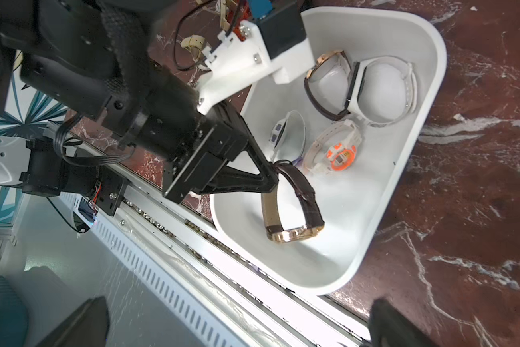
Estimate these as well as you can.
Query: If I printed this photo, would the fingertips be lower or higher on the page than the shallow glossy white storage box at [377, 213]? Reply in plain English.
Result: The fingertips are lower in the photo.
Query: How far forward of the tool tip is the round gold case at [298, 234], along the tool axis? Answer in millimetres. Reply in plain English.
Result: The approach-axis offset between the TCP and the round gold case at [298, 234] is 116 millimetres.
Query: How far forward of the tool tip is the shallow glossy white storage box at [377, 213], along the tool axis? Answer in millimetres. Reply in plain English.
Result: The approach-axis offset between the TCP and the shallow glossy white storage box at [377, 213] is 111 millimetres.
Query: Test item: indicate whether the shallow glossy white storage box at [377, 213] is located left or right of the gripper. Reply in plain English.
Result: The shallow glossy white storage box at [377, 213] lies to the gripper's right.
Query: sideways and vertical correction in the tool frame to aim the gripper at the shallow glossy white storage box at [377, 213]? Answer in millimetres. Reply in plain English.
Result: The alignment correction needed for the shallow glossy white storage box at [377, 213] in gripper coordinates is 113 millimetres right and 44 millimetres down.
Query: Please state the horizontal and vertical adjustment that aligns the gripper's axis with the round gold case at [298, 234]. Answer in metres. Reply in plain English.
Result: To center the round gold case at [298, 234] on the tool axis, the gripper moves 0.055 metres right and 0.069 metres down.
